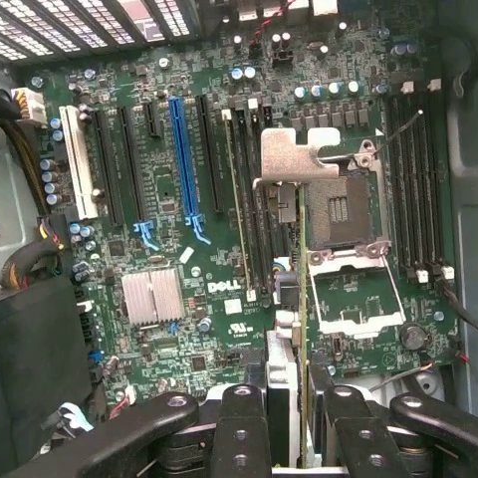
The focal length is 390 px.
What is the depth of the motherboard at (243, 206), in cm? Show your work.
Real size: about 30.4 cm
Endpoints: (69, 231), (447, 177)
Size in pixels = sqrt((447 - 69)^2 + (231 - 177)^2) = 382 px
Distance = focal length * real size / size in pixels = 390 * 30.4 / 382 = 31.0 cm
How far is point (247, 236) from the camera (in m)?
0.314
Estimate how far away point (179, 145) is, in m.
0.298
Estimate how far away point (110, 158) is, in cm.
30.3
